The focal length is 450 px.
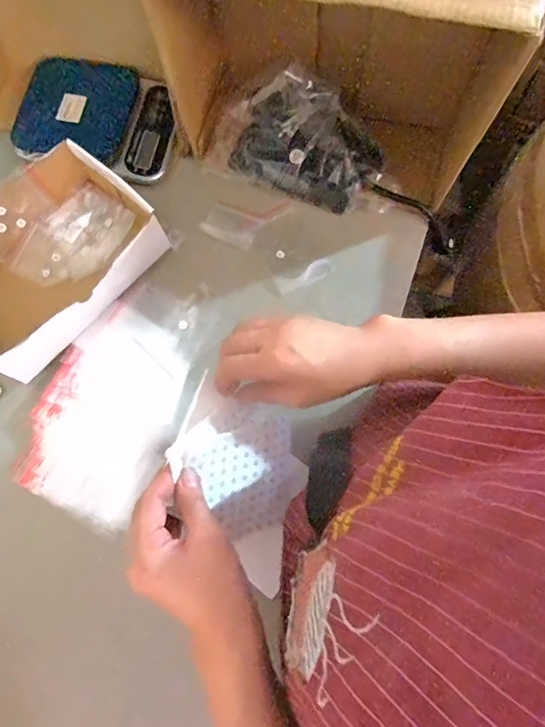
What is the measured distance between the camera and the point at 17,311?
0.526m

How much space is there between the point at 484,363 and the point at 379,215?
0.885 feet

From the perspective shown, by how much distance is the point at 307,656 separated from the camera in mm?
272

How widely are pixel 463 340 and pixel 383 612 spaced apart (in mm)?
231

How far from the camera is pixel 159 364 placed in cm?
50.2

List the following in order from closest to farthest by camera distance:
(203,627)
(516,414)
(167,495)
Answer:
(516,414)
(203,627)
(167,495)

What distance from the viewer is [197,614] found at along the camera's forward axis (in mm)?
315

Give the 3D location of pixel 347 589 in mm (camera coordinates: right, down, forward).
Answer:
(43, 129, 262)

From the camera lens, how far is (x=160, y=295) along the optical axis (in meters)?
0.541

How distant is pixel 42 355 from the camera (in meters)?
0.471

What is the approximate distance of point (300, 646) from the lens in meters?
0.278

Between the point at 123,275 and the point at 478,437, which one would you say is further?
the point at 123,275

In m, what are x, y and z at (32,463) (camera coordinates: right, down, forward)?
(-0.259, 0.107, 0.483)

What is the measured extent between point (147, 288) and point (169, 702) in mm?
433

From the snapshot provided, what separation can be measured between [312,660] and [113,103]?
632mm

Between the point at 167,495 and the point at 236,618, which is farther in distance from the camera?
the point at 167,495

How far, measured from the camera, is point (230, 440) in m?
0.403

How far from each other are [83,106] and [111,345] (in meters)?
0.319

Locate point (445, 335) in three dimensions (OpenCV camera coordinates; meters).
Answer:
(0.147, -0.024, 0.386)

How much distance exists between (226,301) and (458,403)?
12.40 inches

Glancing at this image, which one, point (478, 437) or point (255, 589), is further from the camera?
point (255, 589)

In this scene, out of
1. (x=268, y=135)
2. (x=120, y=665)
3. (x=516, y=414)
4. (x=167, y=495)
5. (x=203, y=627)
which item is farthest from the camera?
(x=268, y=135)

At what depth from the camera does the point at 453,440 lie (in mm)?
278
